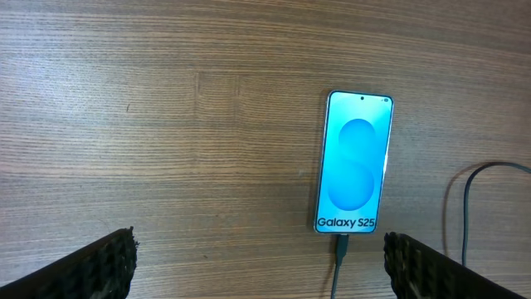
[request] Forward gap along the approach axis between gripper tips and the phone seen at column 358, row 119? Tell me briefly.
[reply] 18.2 cm in the pointing direction.
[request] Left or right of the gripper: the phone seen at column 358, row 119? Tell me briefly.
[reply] The answer is right.
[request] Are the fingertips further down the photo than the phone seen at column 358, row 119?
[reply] Yes.
